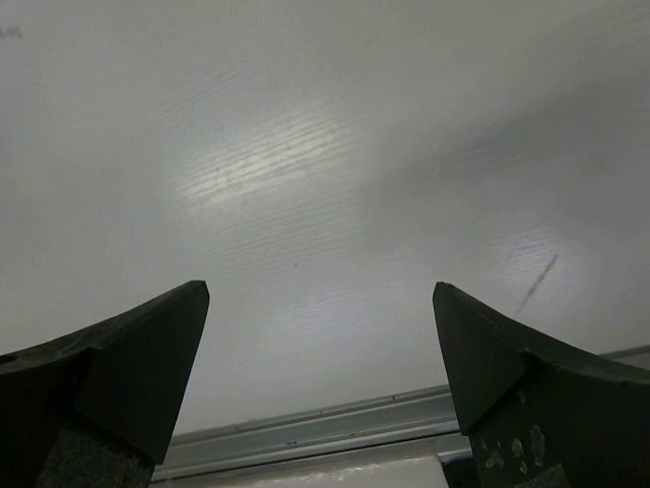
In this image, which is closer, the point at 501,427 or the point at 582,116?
the point at 501,427

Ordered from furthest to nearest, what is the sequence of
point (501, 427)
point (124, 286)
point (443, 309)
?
point (124, 286)
point (443, 309)
point (501, 427)

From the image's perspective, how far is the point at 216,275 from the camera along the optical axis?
0.34 meters

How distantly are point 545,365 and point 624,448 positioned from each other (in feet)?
0.06

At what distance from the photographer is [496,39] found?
9.86 inches

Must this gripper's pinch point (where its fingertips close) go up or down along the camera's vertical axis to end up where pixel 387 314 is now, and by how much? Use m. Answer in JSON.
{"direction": "down", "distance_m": 0.040}

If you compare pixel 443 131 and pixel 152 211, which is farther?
pixel 152 211

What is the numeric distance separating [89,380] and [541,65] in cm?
28.5

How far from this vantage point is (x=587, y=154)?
260mm

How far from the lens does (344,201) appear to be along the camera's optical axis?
0.30 metres

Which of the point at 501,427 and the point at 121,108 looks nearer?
the point at 501,427

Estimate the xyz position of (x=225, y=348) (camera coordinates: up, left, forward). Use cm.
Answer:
(-9.7, 9.8, 35.9)

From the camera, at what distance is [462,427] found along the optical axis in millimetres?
116

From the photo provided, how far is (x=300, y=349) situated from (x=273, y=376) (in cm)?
4.1

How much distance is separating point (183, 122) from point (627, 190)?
31.9cm

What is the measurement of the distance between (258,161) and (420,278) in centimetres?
15.3

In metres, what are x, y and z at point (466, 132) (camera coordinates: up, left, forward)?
(0.074, -0.090, 0.270)

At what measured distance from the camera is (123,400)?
0.303 feet

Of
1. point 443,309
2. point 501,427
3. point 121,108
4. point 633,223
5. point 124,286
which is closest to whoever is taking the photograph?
point 501,427

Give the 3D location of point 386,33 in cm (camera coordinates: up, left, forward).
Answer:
(13.7, -3.5, 26.1)

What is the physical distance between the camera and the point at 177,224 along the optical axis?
331 millimetres

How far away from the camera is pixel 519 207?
278mm

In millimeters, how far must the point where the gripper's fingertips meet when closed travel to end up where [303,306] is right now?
187

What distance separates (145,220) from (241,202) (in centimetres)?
8.9

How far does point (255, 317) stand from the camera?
344 mm

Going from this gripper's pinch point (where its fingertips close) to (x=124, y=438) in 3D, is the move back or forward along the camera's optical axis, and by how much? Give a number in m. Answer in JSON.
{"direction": "back", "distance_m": 0.056}

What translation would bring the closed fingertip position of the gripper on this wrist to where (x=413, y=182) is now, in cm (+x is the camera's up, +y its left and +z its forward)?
(6.1, -6.3, 13.7)
